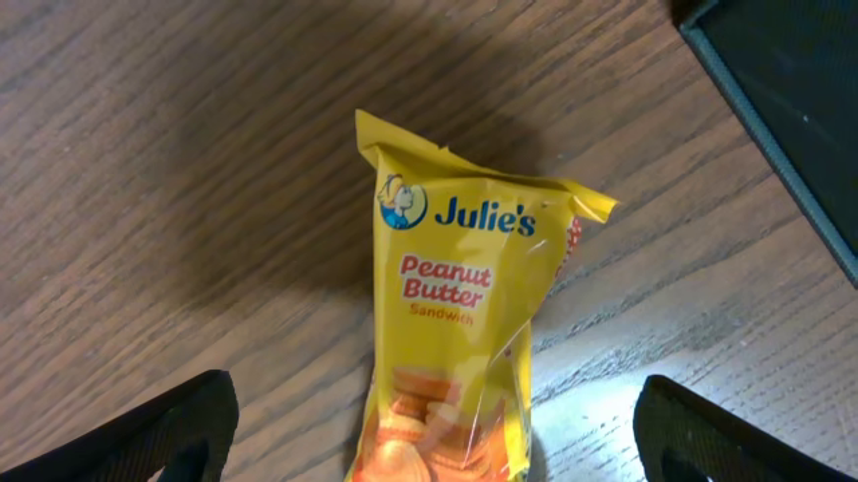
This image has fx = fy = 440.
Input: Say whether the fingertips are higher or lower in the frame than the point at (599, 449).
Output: higher
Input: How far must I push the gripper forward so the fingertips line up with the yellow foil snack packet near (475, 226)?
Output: approximately 0.8in
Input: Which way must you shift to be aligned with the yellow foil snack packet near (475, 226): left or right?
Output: right
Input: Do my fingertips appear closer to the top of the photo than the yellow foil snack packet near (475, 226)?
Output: no
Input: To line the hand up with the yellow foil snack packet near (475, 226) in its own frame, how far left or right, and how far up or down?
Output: 0.4in right, 1.2in up
